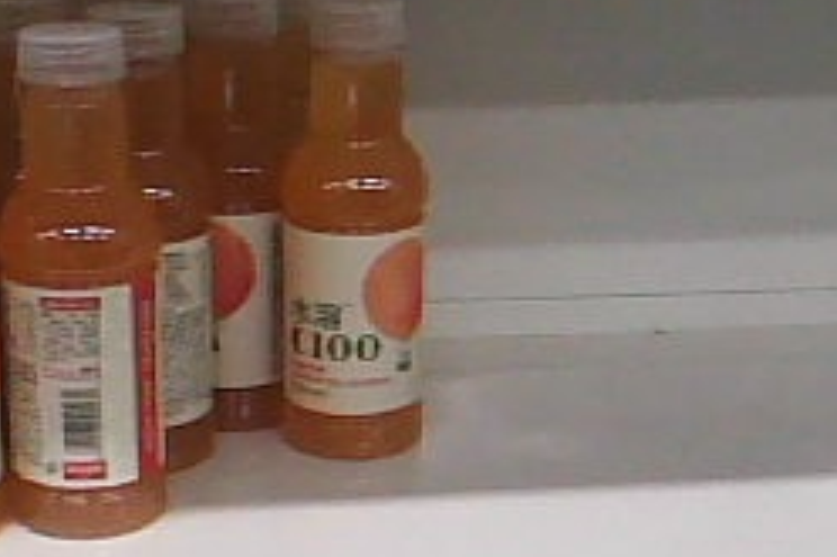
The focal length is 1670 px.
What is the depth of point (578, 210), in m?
0.892
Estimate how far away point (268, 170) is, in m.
0.737
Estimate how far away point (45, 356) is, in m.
0.640
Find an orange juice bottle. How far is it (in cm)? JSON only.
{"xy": [82, 234], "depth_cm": 62.9}
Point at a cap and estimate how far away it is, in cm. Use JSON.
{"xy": [59, 55], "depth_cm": 61.3}
